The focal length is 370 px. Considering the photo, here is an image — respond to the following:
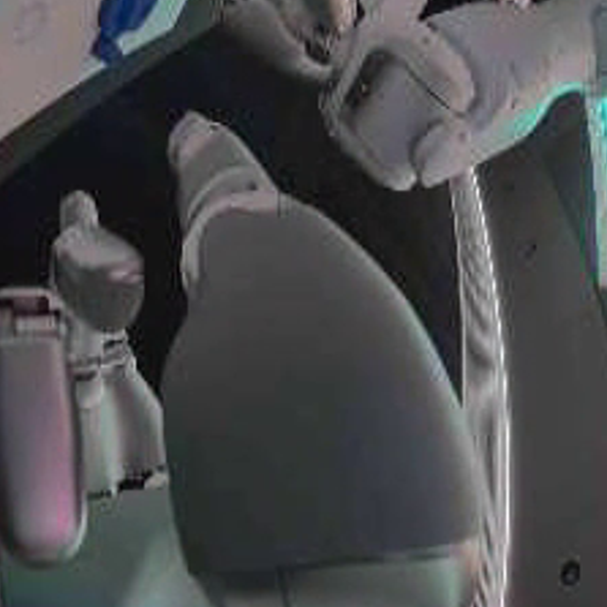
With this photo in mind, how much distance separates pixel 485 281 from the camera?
83.18 inches

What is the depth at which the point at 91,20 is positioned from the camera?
19.9 cm

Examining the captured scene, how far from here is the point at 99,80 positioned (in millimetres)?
302

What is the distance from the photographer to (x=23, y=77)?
0.539 feet

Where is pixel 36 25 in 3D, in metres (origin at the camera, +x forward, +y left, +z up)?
(0.143, 0.140, 0.127)

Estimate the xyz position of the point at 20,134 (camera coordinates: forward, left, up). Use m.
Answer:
(0.220, 0.220, 0.111)

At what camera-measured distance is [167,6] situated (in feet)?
1.03

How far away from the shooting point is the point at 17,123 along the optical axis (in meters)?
0.19

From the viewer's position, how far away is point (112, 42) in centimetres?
23.3

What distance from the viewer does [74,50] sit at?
0.20 m

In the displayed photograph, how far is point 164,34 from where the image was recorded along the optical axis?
377 mm
